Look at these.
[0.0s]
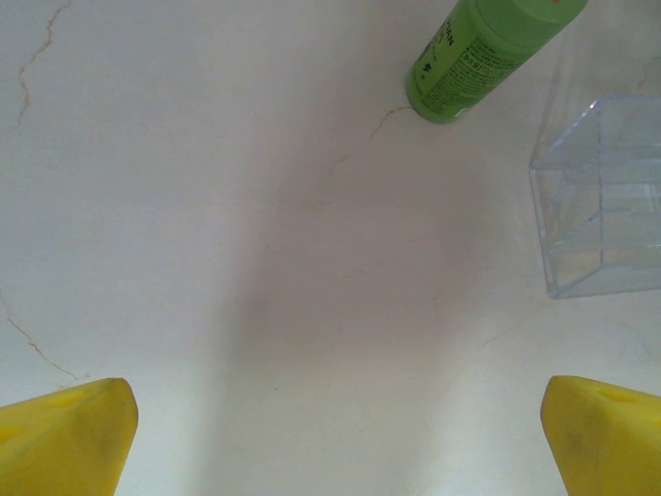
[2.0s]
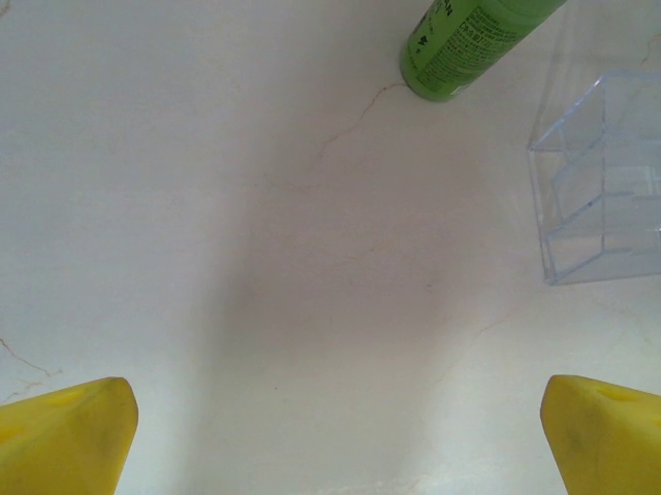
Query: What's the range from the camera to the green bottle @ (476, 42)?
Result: Roughly 8.0 in.
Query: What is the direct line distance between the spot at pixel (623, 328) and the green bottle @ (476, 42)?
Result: Roughly 8.7 in.
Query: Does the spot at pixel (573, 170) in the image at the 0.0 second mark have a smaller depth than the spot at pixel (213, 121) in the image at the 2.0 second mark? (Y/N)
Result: N.
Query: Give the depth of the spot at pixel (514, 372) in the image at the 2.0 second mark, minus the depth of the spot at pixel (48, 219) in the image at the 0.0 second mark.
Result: 1.4 in.
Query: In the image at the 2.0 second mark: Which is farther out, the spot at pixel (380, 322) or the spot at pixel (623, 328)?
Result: The spot at pixel (623, 328).
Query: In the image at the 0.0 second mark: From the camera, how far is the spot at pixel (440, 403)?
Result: Roughly 9.9 in.
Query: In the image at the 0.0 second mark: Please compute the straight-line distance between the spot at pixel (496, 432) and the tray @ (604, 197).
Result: Roughly 7.4 in.
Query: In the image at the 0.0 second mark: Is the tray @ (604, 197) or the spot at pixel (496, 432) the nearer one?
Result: The spot at pixel (496, 432).
